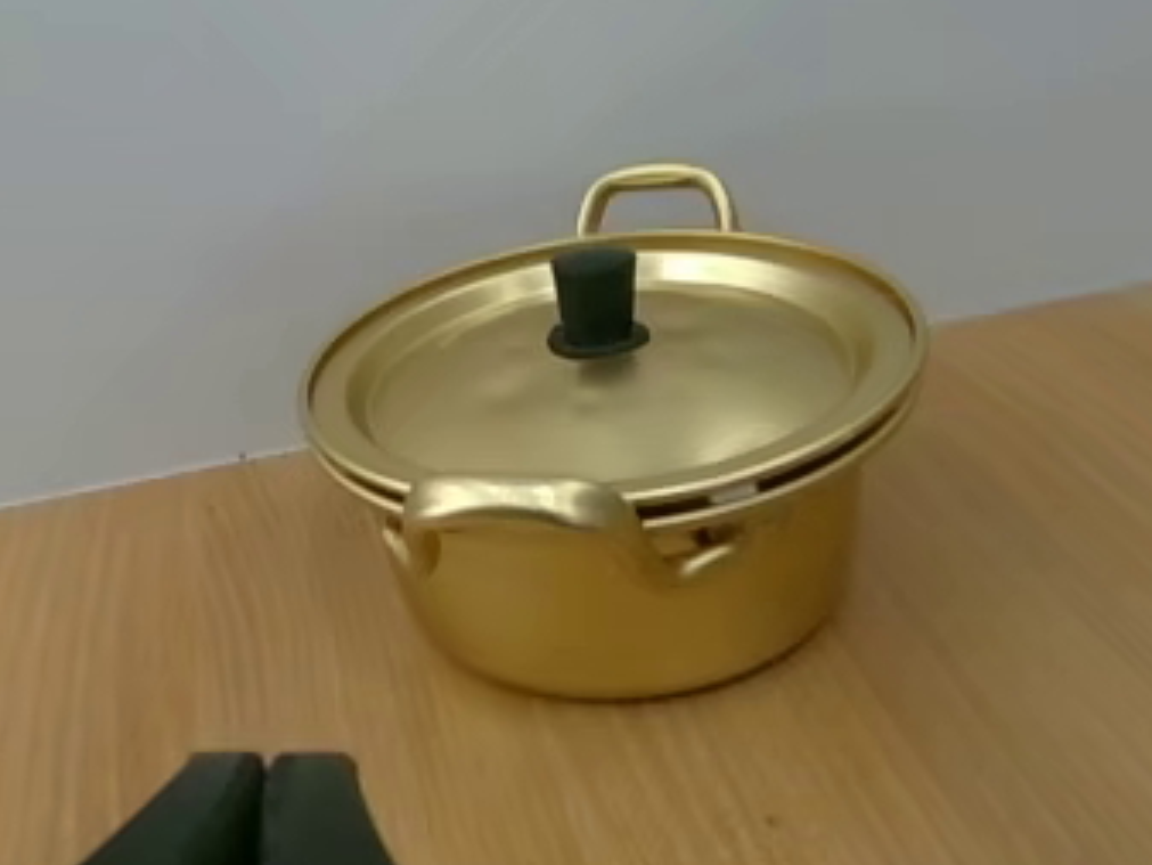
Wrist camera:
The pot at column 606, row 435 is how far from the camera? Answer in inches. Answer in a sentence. In camera coordinates, the pot at column 606, row 435 has a depth of 12.9 in.
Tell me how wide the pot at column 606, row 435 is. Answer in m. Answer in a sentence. The span of the pot at column 606, row 435 from edge to edge is 0.162 m.
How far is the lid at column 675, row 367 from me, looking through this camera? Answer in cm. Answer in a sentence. The lid at column 675, row 367 sits 35.3 cm from the camera.
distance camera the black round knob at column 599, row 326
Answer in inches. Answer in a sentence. Along the camera's viewing axis, the black round knob at column 599, row 326 is 14.1 in out.
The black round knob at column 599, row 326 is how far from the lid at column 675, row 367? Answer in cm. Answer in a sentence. The black round knob at column 599, row 326 lies at a distance from the lid at column 675, row 367 of about 2.3 cm.
